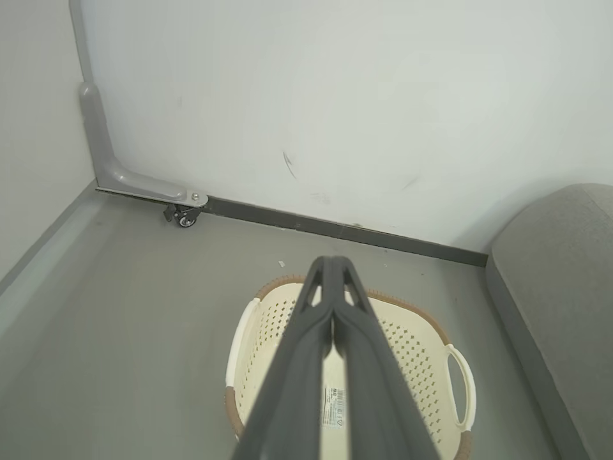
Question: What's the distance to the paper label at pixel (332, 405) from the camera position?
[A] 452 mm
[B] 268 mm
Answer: [A] 452 mm

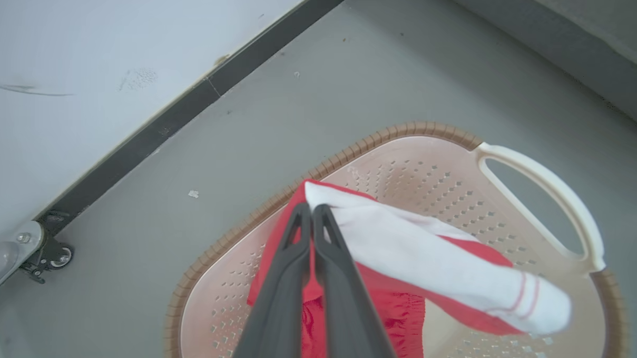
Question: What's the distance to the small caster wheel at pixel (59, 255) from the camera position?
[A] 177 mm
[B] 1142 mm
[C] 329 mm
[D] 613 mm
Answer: [C] 329 mm

